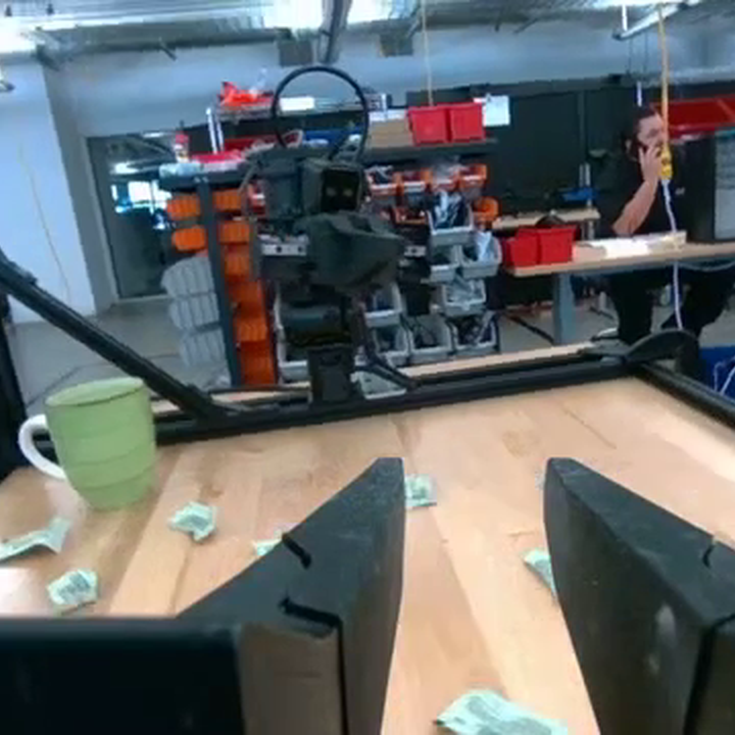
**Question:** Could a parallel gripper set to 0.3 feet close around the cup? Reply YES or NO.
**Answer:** NO

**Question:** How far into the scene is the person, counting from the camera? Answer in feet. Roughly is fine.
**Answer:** 9 feet

